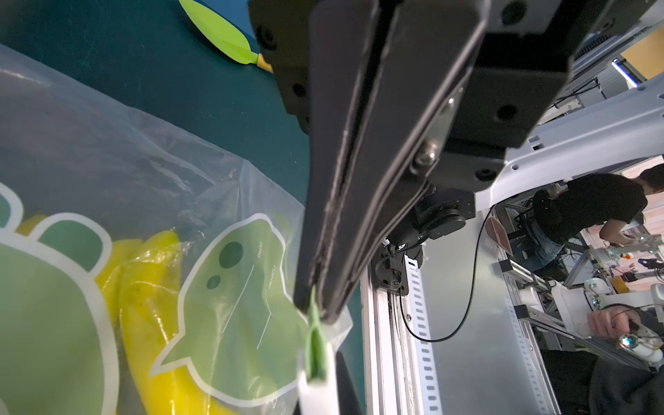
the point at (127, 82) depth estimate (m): 0.23
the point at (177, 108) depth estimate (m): 0.25
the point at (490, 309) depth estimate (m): 0.50
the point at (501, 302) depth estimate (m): 0.55
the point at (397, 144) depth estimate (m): 0.06
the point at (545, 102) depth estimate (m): 0.07
